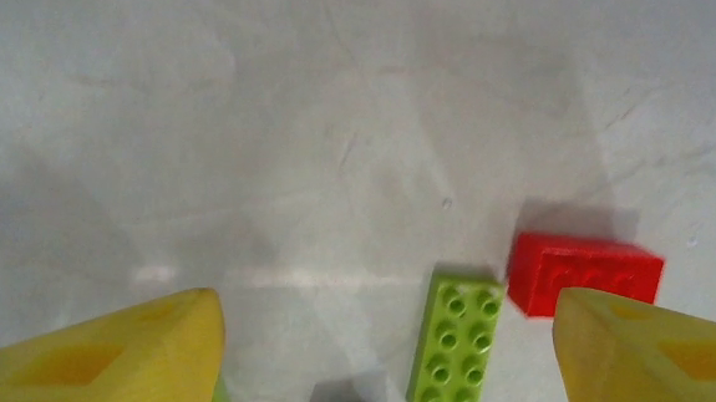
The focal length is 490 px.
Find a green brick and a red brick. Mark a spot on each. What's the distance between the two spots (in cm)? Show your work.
Green brick: pixel (456, 342), depth ≈ 20.9 cm
Red brick: pixel (584, 273), depth ≈ 21.0 cm
Offset across the image ≈ 6.3 cm
Depth offset = 21.0 - 20.9 = 0.1 cm
Straight-line distance = √(offset across the image² + depth offset²) = √(6.3² + 0.1²) = 6.3 cm
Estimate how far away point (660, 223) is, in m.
0.24
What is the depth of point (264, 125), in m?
0.19
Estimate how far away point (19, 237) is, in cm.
17.7
